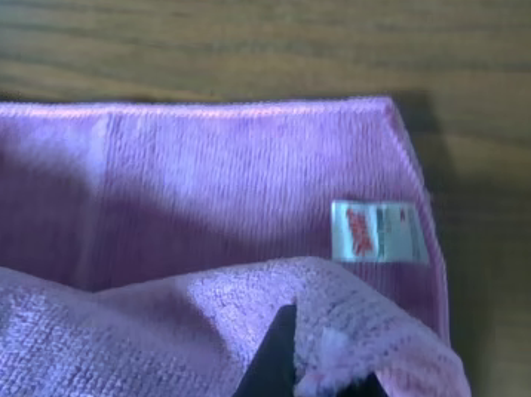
the small white tag width across = 2.0 cm
max dimension of the small white tag = 3.1 cm
camera-to-cloth at 66,243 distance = 19.4 cm
